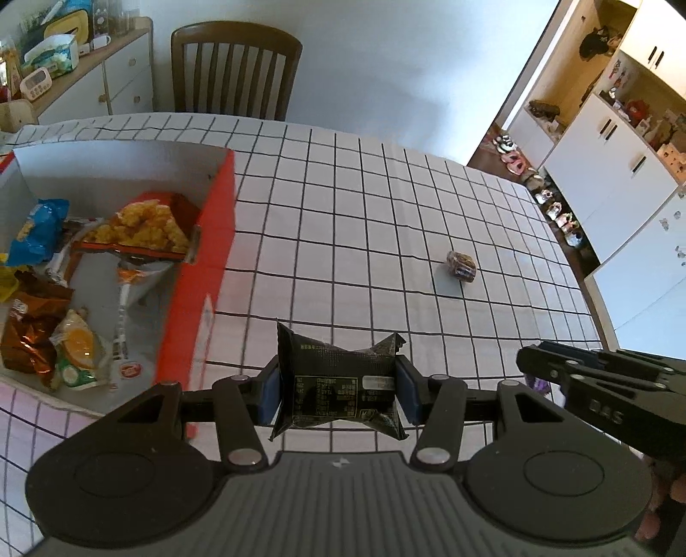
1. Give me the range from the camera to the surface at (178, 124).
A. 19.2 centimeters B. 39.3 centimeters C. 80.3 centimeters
B.
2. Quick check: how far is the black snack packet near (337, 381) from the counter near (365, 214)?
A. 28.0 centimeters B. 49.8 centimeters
A.
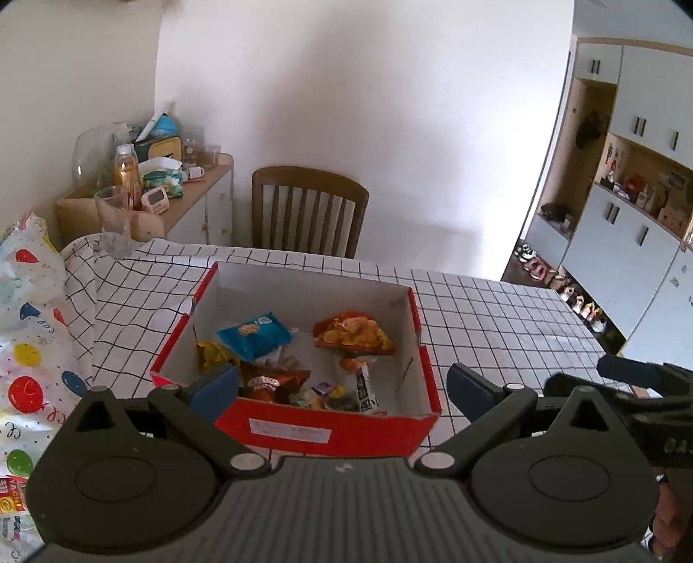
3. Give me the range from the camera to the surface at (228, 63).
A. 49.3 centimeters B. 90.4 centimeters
B.
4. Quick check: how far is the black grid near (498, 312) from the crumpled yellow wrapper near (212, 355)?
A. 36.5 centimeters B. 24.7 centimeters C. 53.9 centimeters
C.
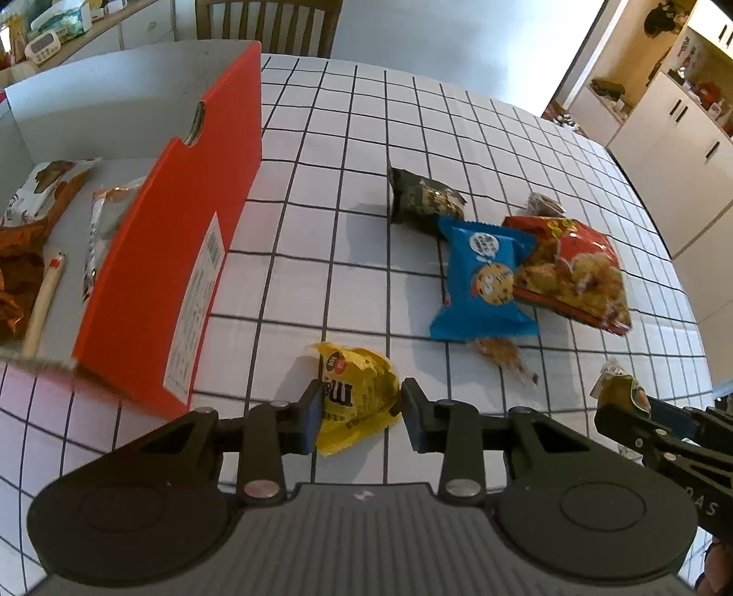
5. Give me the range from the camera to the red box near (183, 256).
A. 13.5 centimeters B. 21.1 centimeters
A.
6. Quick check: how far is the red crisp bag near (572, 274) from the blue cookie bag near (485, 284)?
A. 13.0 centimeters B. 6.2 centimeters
B.
